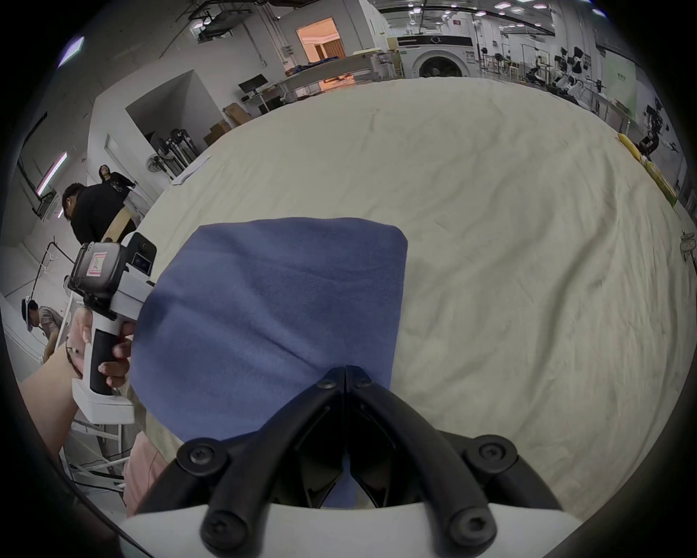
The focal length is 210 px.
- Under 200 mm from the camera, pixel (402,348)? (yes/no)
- Yes.
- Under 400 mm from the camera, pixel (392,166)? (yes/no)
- Yes.
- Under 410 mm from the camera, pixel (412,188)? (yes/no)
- Yes.
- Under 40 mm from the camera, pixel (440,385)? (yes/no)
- No.
